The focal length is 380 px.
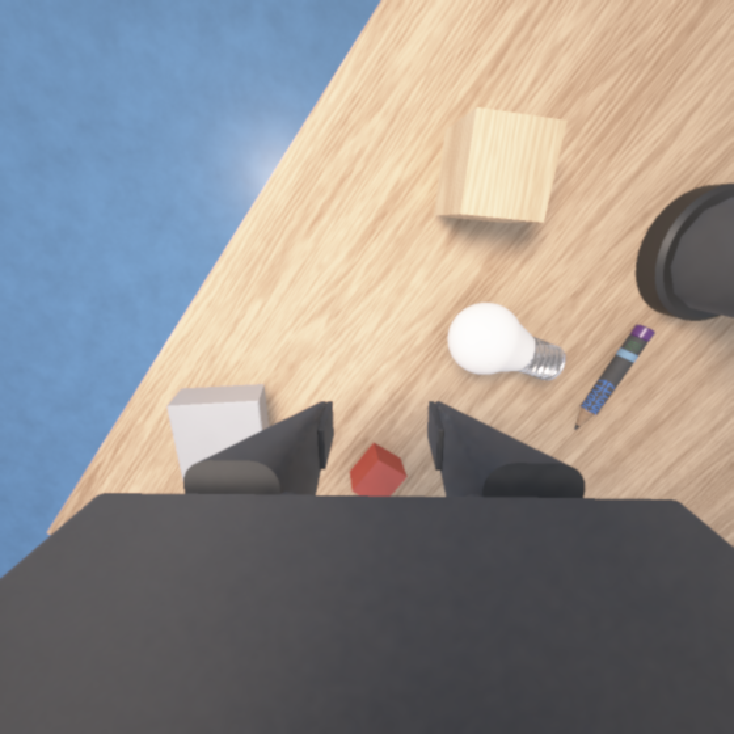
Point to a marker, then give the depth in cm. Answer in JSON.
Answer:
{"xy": [614, 372], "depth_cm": 28.3}

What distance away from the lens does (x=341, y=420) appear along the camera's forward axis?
28.1 cm

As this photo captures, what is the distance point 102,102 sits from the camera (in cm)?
77.7

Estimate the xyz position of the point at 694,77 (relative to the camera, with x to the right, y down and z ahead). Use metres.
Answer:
(0.199, -0.175, 0.228)

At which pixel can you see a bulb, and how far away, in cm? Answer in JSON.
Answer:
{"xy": [501, 344], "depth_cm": 22.4}

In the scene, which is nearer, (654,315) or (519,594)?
(519,594)

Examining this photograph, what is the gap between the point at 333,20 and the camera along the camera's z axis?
77.7cm

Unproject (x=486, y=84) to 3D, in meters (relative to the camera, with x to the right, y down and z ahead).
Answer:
(0.069, -0.162, 0.216)

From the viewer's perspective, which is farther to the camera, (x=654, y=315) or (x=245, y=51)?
(x=245, y=51)

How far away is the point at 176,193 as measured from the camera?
85.1 cm

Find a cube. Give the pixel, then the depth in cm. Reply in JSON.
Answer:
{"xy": [498, 167], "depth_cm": 18.9}

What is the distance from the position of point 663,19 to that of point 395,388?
26.9cm

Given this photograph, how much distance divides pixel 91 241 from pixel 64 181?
0.13 metres

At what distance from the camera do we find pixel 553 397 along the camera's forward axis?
0.977 feet

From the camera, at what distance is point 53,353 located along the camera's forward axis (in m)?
0.94

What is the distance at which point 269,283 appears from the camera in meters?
0.24

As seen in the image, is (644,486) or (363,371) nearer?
(363,371)

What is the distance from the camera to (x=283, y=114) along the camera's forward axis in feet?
2.70

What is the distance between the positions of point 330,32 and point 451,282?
2.756ft

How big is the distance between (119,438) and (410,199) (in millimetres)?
255

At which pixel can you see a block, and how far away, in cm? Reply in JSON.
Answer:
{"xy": [376, 472], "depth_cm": 27.3}
